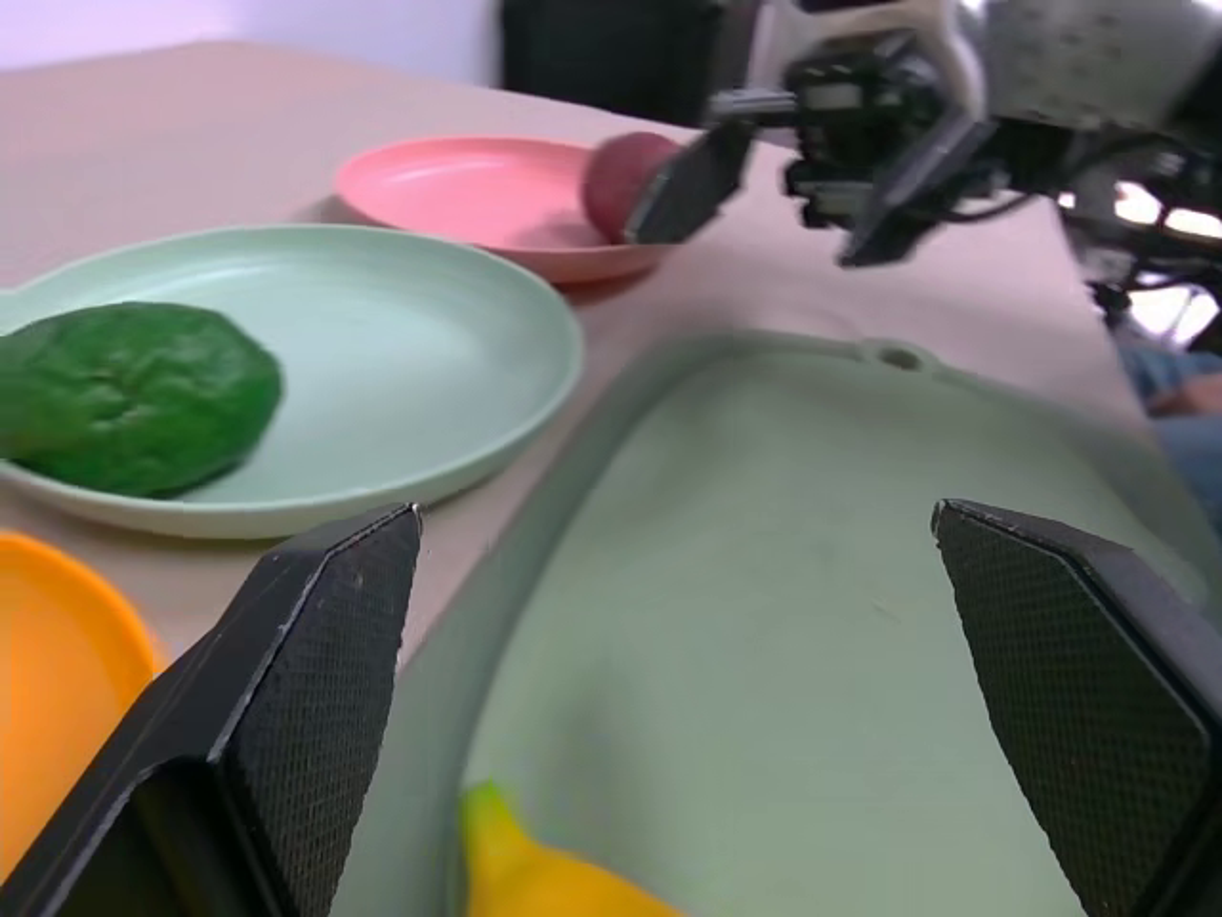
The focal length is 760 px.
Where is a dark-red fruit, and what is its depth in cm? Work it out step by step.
Pixel: (623, 182)
Opposite edges: (592, 224), (647, 132)
Span in the image = √((647 − 592)² + (224 − 132)²) = 107 px
Actual span ≈ 5.3 cm
Distance = focal length × actual span / span in the image = 760 × 5.3 / 107 = 37.6 cm
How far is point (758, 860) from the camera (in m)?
0.146
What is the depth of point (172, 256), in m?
0.318
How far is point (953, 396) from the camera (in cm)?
30.7
